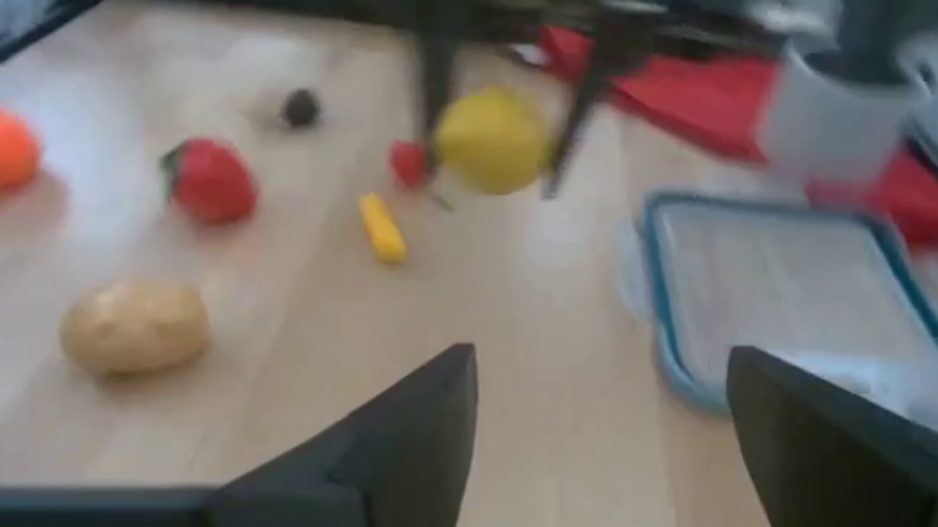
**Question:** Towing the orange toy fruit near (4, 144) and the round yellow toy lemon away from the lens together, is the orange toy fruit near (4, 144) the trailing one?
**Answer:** no

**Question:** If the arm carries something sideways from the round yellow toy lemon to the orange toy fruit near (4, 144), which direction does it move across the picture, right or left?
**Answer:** left

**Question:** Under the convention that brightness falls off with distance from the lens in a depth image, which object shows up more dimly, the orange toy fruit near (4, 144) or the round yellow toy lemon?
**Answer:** the orange toy fruit

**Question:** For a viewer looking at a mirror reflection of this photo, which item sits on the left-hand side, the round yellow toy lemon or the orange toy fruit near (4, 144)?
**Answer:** the round yellow toy lemon

